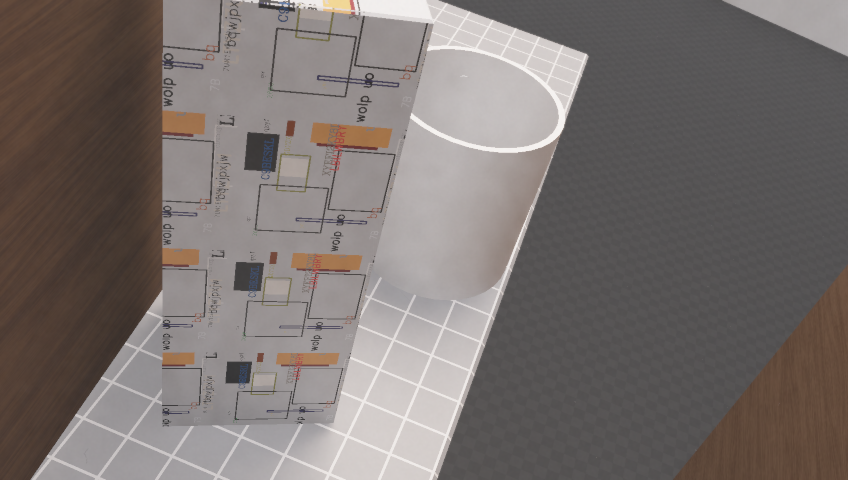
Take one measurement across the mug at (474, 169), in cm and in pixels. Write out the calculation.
Real span ≈ 12.7 cm
Edge pixels: (442, 299), (503, 58)
Span in the image = √((503 - 442)² + (299 - 58)²) = 249 px
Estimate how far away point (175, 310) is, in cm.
28.4
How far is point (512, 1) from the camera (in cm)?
244.3
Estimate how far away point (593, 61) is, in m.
2.280
